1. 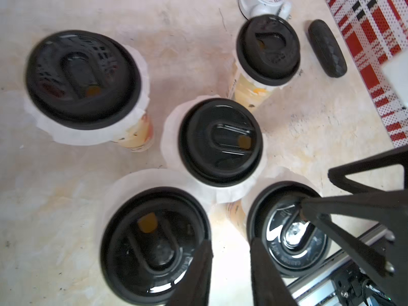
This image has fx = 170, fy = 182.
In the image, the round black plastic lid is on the right.
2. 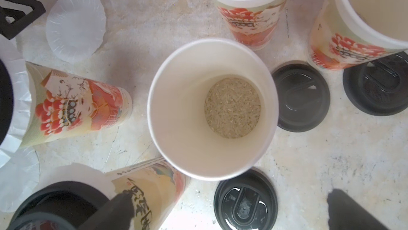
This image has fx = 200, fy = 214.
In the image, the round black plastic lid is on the right.
